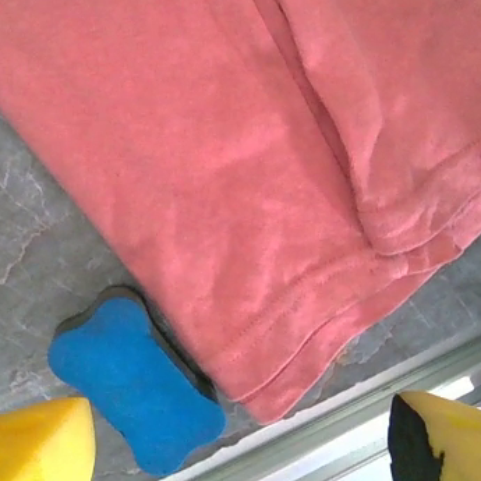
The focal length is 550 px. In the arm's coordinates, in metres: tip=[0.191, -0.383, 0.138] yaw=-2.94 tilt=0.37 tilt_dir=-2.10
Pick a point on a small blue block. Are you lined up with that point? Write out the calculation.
Small blue block: at (135, 379)
Going straight down, the gripper lands at: (163, 260)
Offset right in the image ≈ -0.013 m
Offset up in the image ≈ -0.039 m
Image right, in the arm's axes = (cos(yaw), sin(yaw)) = (cos(-2.94), sin(-2.94)) = (-0.980, -0.200)
Image up, in the arm's axes = (-sin(yaw), cos(yaw)) = (0.200, -0.980)
Move = offset right * image right + offset up * image up = -0.013 * (-0.980, -0.200) + (-0.039) * (0.200, -0.980) = (0.005, 0.041) m
New position = tip + move = (0.191, -0.383) + (0.005, 0.041) = (0.196, -0.342) m
Distance to move = sqrt(0.005^2 + 0.041^2) = 0.041 m
Lined up (within 0.02 m)? 0.041 >= 0.02, so no
